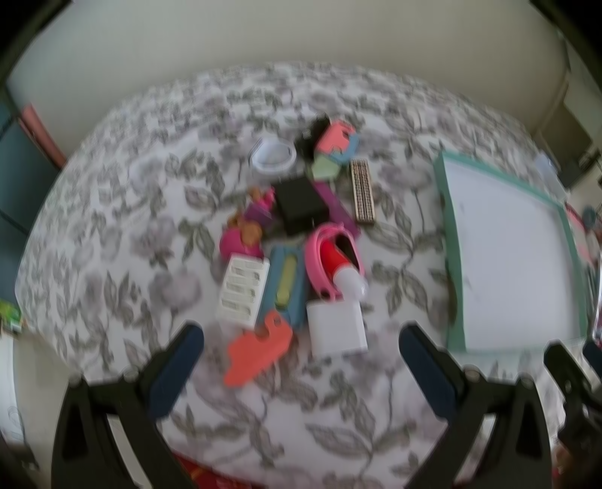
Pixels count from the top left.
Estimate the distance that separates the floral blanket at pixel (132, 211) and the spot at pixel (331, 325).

approximately 29.8 cm

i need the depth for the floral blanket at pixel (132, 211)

approximately 25.8 cm

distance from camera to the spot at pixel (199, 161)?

approximately 27.9 cm

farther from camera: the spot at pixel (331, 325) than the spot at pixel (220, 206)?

no

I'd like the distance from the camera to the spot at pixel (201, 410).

approximately 16.3 cm

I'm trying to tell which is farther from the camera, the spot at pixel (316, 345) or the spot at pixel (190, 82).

the spot at pixel (190, 82)

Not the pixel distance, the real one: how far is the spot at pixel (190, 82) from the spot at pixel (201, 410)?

approximately 67.0 cm

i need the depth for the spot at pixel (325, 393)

approximately 16.8 cm

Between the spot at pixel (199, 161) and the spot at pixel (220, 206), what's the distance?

approximately 9.4 cm

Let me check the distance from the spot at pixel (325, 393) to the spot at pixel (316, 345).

approximately 4.9 cm

